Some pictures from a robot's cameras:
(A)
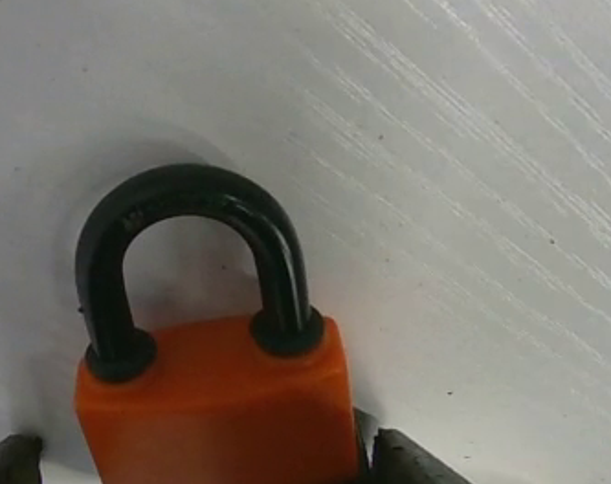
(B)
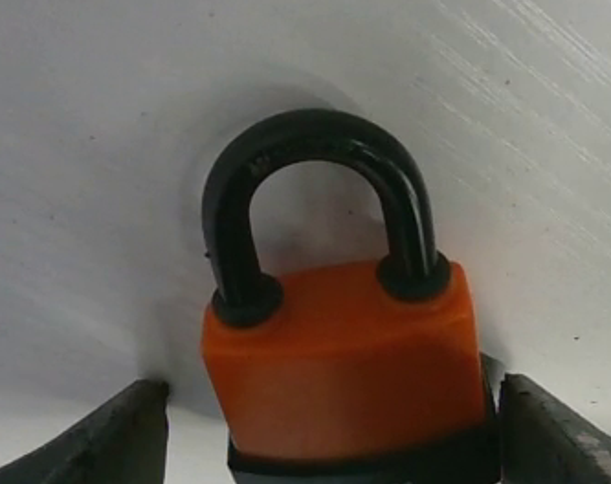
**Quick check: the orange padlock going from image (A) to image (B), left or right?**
Right.

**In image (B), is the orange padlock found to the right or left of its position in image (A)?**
Right.

